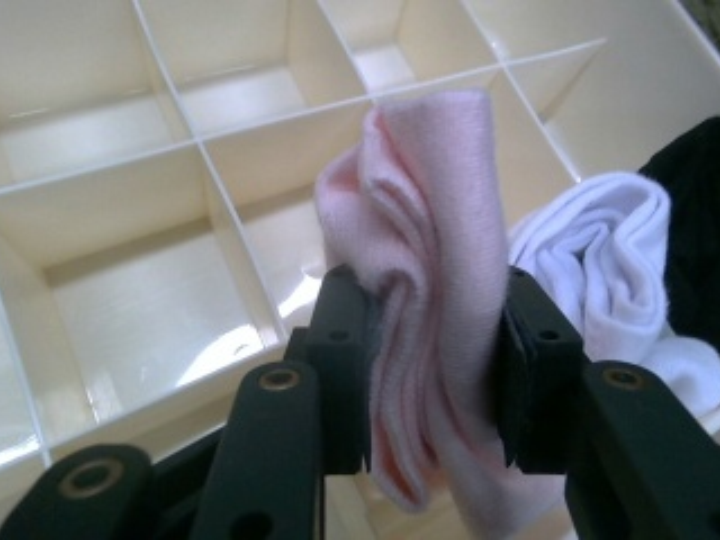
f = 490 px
Of point (x=397, y=430) and point (x=574, y=160), which lies nearer to the camera?
point (x=397, y=430)
Of point (x=194, y=275) and point (x=435, y=37), which lies nearer to the camera?
point (x=194, y=275)
Of point (x=626, y=223) and point (x=435, y=338), which lies nearer to the camera?
point (x=435, y=338)
Taking depth into account, what's the distance between point (x=435, y=338) and point (x=626, y=223)?
about 8 centimetres
Checking: how far is point (x=345, y=75) from my camera right now?
about 17 centimetres
I need the actual distance from point (x=194, y=275) to point (x=397, y=430), not the on-screen one.
about 11 centimetres
